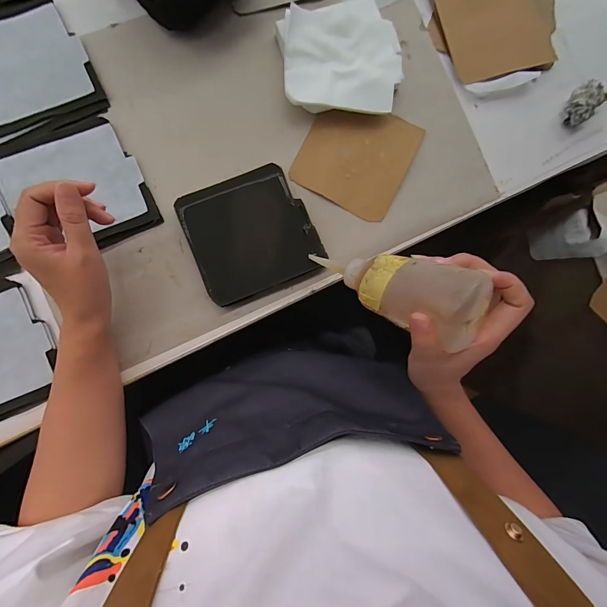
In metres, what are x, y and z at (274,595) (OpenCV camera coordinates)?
(-0.016, 0.152, 0.175)

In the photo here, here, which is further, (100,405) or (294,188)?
(294,188)

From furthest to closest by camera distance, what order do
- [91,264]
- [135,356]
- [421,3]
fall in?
[421,3], [135,356], [91,264]

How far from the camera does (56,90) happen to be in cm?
32.0

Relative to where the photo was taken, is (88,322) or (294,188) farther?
(294,188)

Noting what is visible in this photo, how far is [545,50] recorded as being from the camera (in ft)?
1.345

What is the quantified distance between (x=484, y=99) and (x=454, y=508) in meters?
0.455

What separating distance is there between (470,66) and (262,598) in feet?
1.816

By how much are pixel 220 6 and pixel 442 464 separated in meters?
0.516

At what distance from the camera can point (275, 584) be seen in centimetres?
17.9

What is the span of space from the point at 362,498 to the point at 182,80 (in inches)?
17.72

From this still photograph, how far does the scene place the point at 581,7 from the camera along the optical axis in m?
0.667

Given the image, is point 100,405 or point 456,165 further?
point 456,165

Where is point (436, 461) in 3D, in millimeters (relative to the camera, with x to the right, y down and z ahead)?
(93, 111, 240)

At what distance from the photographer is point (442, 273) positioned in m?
0.248

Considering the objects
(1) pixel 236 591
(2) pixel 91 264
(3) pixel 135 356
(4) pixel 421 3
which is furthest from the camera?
(4) pixel 421 3

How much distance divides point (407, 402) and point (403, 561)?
0.446 ft

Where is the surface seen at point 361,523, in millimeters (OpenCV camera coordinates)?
(34, 134, 207)

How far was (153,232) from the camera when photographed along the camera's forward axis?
1.133ft

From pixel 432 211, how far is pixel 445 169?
0.179ft

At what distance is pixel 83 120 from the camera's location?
1.084 feet

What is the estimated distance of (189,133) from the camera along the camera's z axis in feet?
1.168

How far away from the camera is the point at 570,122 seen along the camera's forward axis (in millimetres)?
419
